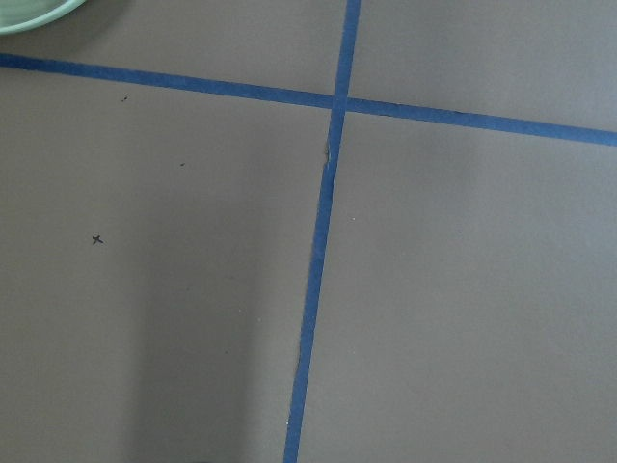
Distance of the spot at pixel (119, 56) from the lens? I'd estimate 33.1 centimeters.
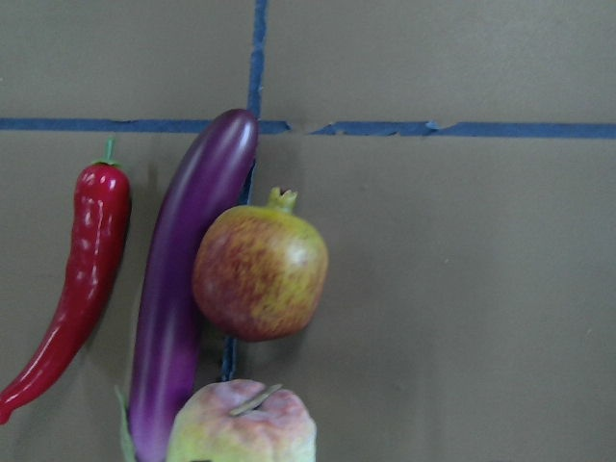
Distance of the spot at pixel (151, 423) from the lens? I'd estimate 26.0 centimeters.
